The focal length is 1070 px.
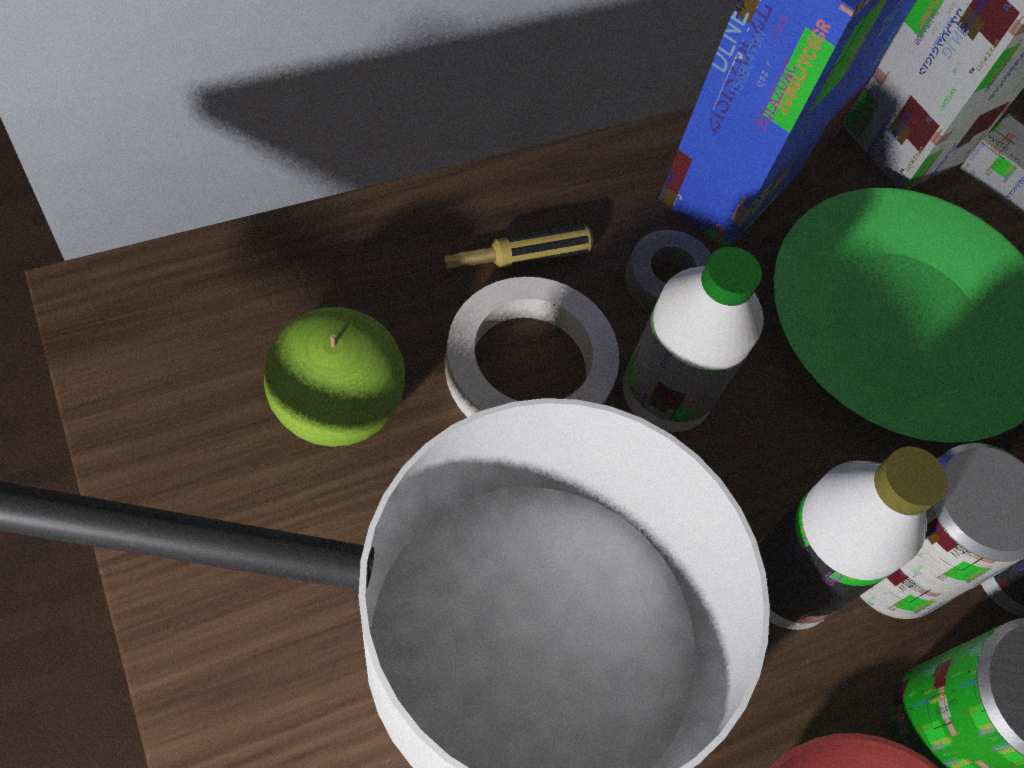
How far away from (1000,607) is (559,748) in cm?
29.3

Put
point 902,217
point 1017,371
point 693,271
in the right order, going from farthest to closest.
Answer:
point 902,217 → point 1017,371 → point 693,271

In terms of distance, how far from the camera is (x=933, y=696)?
57.0 cm

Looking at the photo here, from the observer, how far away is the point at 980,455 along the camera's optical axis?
1.865ft

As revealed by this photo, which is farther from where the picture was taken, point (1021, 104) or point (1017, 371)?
point (1021, 104)

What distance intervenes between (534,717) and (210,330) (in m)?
0.313

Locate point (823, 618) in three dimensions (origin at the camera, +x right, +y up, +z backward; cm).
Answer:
(18.1, -13.6, -62.2)

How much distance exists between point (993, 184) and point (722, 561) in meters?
0.425

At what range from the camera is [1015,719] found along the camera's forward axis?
0.517 meters

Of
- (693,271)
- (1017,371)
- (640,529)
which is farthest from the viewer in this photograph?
(1017,371)

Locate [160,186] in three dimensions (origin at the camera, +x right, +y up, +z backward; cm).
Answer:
(-36.0, 20.2, -109.6)

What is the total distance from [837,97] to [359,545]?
440 millimetres

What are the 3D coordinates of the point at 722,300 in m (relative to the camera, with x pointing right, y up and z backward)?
(0.114, 0.045, -0.579)

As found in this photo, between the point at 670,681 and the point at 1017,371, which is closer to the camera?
the point at 670,681

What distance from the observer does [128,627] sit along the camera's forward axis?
59.4cm

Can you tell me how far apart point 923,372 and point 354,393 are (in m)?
0.391

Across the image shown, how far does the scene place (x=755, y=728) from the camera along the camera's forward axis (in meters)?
0.610

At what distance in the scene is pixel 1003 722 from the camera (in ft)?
1.696

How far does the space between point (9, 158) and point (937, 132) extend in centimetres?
131.2

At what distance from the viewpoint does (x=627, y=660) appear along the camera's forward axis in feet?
2.017

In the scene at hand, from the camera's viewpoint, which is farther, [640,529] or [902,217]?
[902,217]

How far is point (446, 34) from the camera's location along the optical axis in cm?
106.4

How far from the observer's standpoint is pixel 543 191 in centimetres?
76.6
